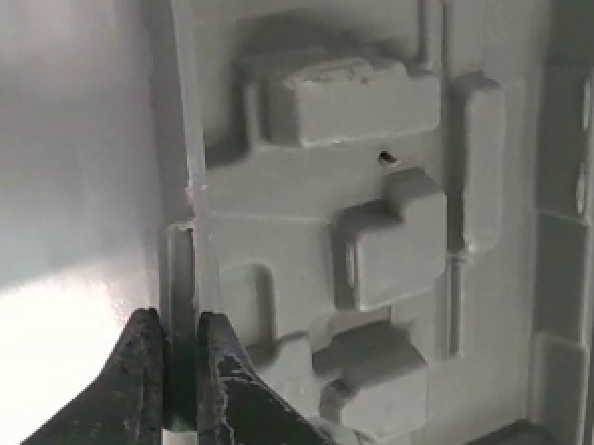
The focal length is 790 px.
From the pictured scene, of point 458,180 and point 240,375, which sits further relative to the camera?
point 458,180

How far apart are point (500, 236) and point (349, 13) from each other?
85 mm

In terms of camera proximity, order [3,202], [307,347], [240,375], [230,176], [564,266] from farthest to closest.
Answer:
[564,266] → [307,347] → [230,176] → [3,202] → [240,375]

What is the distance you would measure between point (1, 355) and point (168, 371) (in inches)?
2.54

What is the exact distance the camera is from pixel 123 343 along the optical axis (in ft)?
0.406

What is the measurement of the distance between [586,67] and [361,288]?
3.43 inches

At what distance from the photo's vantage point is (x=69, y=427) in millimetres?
88

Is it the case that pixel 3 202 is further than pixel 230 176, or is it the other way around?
pixel 230 176

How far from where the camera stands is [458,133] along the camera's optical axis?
7.97 inches

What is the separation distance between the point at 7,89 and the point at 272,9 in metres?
0.060

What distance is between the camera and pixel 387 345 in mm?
213

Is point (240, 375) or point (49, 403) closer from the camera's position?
point (240, 375)

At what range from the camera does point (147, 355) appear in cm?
11.6

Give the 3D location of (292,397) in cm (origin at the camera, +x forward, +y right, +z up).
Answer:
(19.3, -0.1, -4.3)

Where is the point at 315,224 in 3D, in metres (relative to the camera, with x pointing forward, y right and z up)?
(0.187, 0.004, -0.001)

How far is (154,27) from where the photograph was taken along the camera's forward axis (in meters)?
0.153

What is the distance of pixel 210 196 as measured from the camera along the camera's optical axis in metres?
0.170

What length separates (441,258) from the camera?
204 millimetres

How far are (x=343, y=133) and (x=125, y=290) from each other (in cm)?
5.8

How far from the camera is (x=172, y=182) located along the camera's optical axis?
15.8 centimetres

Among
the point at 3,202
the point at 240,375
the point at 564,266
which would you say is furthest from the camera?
the point at 564,266

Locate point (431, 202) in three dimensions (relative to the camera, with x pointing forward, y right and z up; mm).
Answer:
(196, 32, 5)

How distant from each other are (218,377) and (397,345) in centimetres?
11.3
